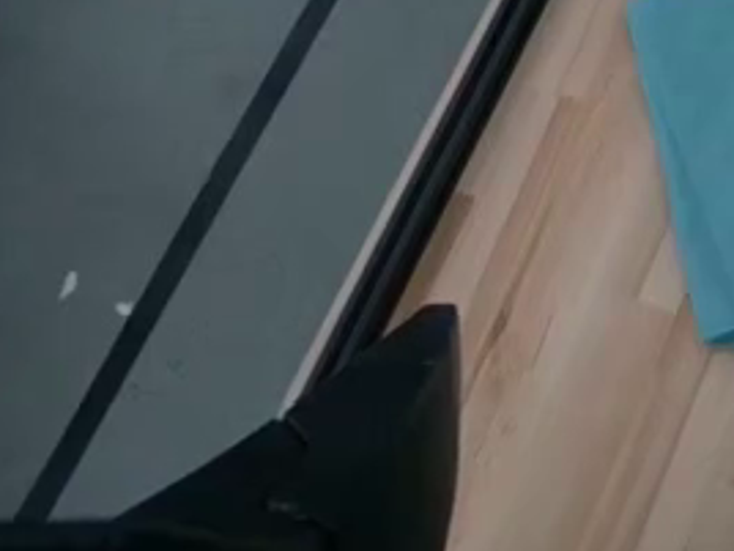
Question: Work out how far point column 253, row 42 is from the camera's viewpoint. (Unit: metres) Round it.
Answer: 1.93m.

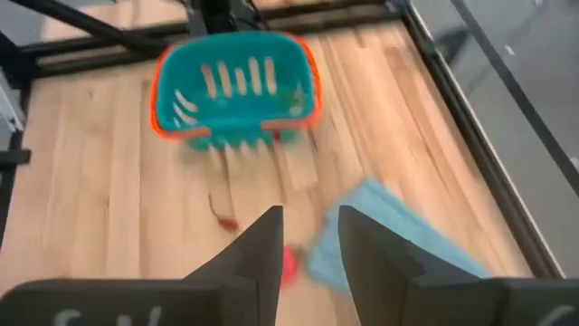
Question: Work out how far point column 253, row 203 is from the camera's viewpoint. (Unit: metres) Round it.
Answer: 0.44m.

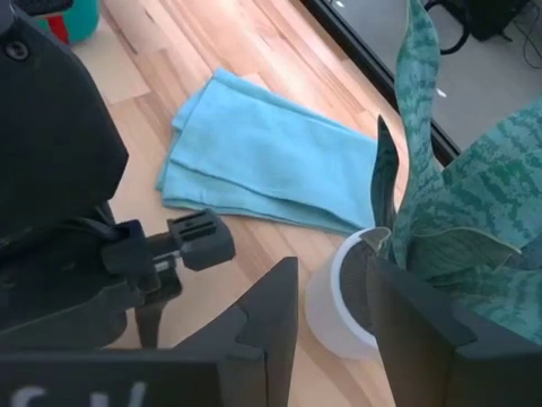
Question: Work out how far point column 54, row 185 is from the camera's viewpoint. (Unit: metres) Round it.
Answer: 0.13m.

